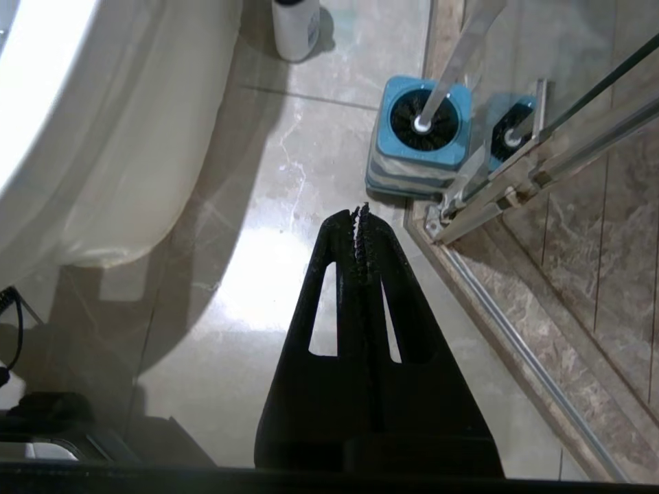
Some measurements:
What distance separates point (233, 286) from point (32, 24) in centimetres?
40
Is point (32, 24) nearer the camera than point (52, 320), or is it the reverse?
point (32, 24)
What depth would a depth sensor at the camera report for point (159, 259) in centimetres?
61
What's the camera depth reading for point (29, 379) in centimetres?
57
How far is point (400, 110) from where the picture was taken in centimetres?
51
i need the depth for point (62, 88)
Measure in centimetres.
25
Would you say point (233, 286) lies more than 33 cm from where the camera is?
Yep
